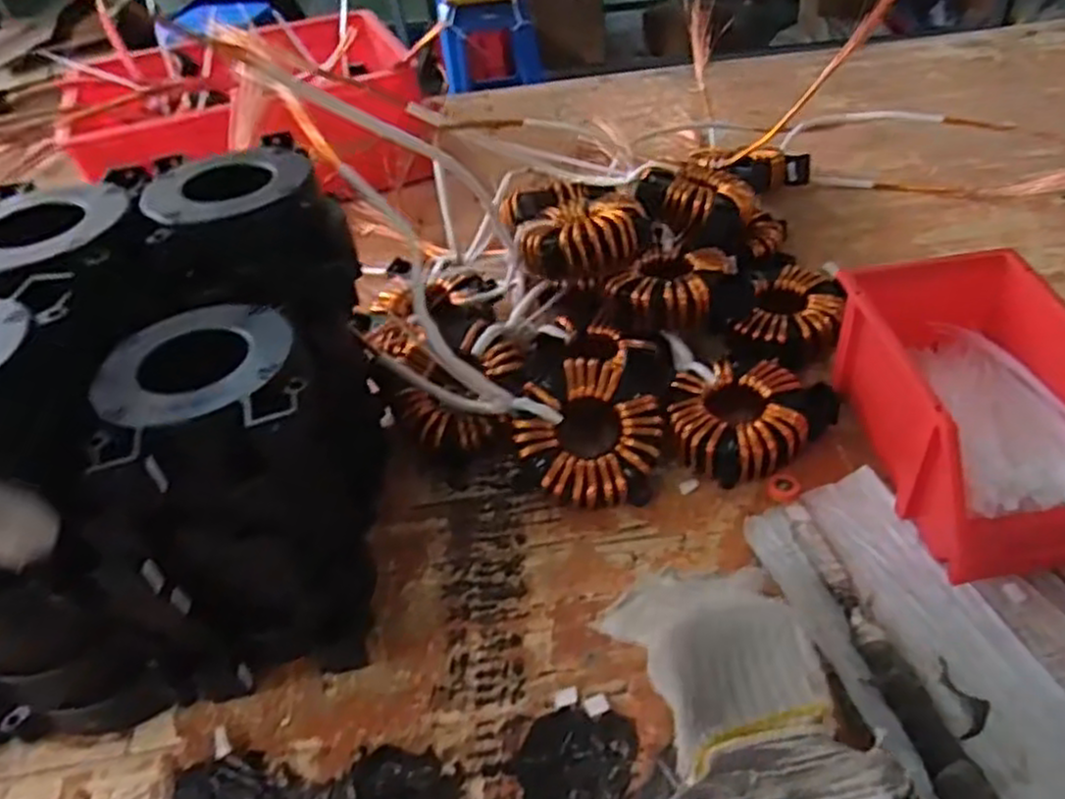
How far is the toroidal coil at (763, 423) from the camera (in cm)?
62.6
